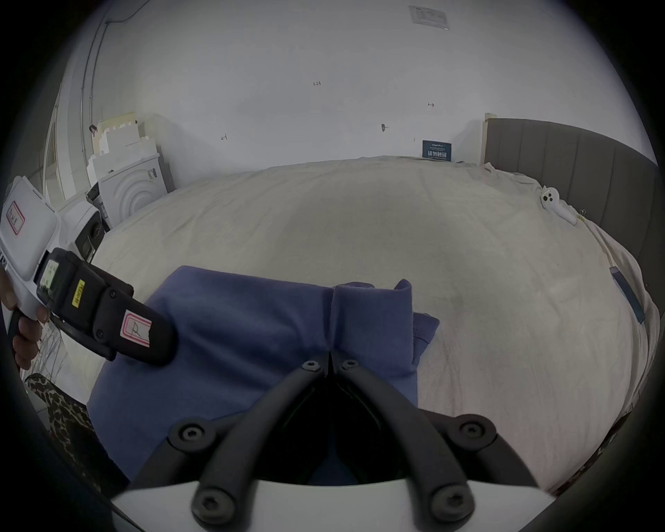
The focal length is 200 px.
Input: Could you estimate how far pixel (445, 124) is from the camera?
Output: 0.781 m.
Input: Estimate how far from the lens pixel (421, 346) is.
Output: 0.118 m.
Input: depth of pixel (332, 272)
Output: 0.198 m.
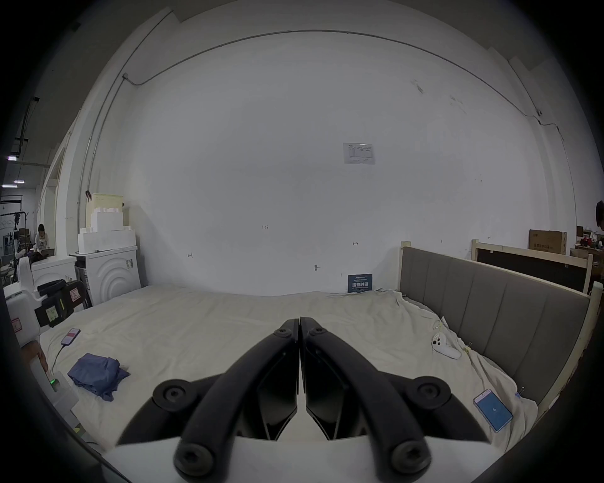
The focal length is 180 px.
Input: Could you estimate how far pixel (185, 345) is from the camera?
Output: 0.523 m.
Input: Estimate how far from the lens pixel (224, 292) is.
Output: 1.227 m.
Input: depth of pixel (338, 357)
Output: 0.063 m.
